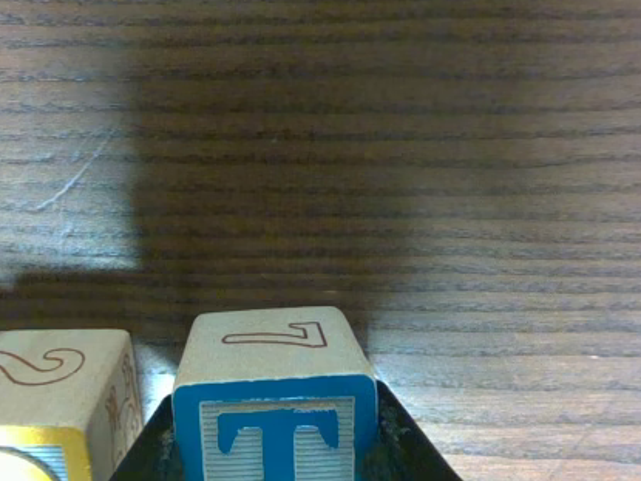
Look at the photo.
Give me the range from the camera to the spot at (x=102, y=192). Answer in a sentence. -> The depth is 8.9 cm.
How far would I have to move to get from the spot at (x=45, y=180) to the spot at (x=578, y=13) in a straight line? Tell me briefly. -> Looks like 9.7 cm.
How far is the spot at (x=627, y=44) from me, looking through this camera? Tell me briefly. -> 9.3 cm, roughly.
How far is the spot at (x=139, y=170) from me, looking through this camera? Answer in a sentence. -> It's about 8.9 cm away.
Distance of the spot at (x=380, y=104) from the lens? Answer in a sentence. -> The camera is 9.1 cm from the spot at (x=380, y=104).
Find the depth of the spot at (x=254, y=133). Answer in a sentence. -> I'd estimate 9.0 cm.
